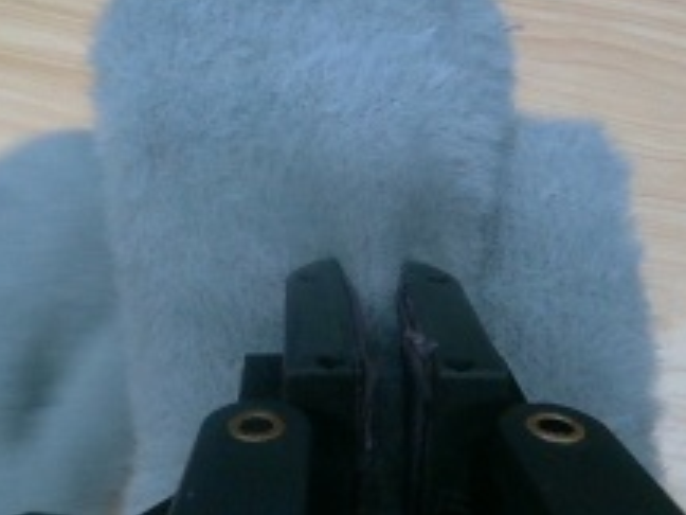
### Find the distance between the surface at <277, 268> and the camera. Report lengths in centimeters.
about 12.8 cm

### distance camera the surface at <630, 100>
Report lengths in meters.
about 0.280 m

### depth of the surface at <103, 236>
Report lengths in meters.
about 0.204 m

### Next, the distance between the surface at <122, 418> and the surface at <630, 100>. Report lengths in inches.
about 8.8 in

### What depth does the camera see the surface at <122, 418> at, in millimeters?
about 183 mm

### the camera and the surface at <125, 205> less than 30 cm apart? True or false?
true

